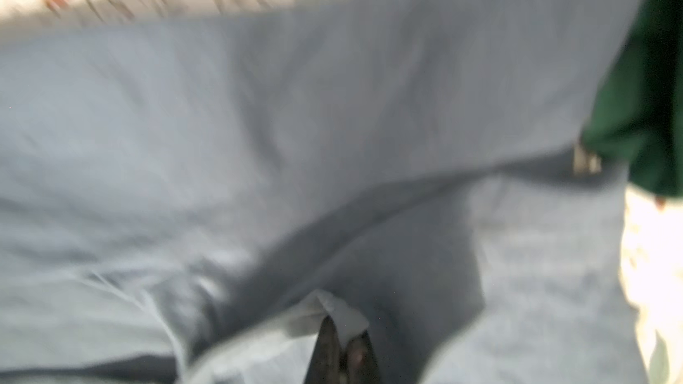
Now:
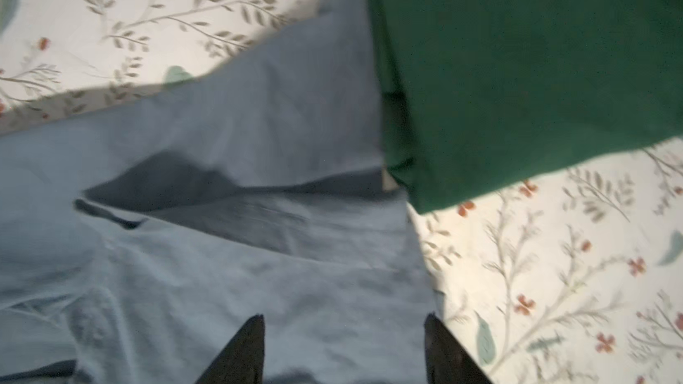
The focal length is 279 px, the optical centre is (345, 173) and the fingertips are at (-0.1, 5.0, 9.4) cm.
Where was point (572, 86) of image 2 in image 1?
out of view
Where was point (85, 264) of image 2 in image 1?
[181, 231]
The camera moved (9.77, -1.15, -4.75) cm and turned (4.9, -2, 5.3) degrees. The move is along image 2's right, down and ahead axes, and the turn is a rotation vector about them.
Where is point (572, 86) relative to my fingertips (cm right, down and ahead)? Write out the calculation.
In image 1: out of view, so can't triangulate
Depth ≈ 15.2 cm
Right of the camera ≈ 12.5 cm
Down from the camera ≈ -4.5 cm
Offset = (right, down, depth) - fingertips = (12.5, -4.5, 15.2) - (-0.1, 5.0, 9.4) = (12.6, -9.5, 5.8) cm
Would closing now pinch that exact spot? no
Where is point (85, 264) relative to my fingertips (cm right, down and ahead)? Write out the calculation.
In image 1: (181, 231)
Lens distortion: small
Without the rotation = (181, 231) rotated by (-4.9, 2, -5.3) degrees = (197, 270)
Disparity in x = 197 - 85 = 112 px
Pixels from centre = 197 - 345 = -148 px
Depth = (focal length · move right - pixels from centre · move ahead) / disparity = (279 · 9.77 - (-148) · (-4.75)) / 112 = (2725.83 - 703) / 112 = 2022.83 / 112 = 18.1 cm
Right of the camera ≈ -16.9 cm
Down from the camera ≈ 5.5 cm
Offset = (right, down, depth) - fingertips = (-16.9, 5.5, 18.1) - (-0.1, 5.0, 9.4) = (-16.8, 0.5, 8.7) cm
Would closing now pinch that exact spot? no
